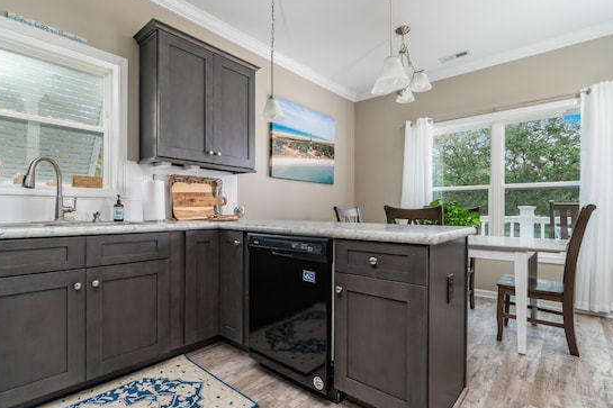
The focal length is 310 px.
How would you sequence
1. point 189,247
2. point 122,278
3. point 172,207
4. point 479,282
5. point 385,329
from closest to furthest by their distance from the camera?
point 385,329
point 122,278
point 189,247
point 172,207
point 479,282

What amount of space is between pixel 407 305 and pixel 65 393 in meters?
1.84

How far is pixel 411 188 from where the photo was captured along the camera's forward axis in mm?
4228

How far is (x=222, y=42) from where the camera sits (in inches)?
122

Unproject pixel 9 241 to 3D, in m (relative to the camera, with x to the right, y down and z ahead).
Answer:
(-1.39, 0.17, 1.39)

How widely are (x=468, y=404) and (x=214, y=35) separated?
3.50 meters

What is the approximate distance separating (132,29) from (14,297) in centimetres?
207

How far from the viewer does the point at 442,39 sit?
3393 mm

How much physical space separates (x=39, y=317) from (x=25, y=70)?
1.64 m

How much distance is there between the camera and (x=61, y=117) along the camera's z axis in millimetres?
2128

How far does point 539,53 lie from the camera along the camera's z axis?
3.53 metres

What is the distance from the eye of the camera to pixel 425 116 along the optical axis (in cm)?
429

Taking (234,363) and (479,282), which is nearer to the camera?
(234,363)

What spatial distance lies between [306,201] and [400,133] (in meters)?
1.71

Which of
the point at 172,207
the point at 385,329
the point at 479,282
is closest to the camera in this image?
the point at 385,329

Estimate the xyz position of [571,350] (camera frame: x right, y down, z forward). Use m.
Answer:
(1.86, 1.03, 2.25)

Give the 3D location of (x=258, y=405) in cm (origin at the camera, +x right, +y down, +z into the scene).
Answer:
(-25, 104, 158)

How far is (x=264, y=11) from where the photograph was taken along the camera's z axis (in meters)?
2.86

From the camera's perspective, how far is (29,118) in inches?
77.7

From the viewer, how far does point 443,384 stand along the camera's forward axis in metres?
1.47

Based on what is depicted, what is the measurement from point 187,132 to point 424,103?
326cm

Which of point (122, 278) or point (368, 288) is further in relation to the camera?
point (122, 278)

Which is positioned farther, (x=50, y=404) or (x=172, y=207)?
(x=172, y=207)
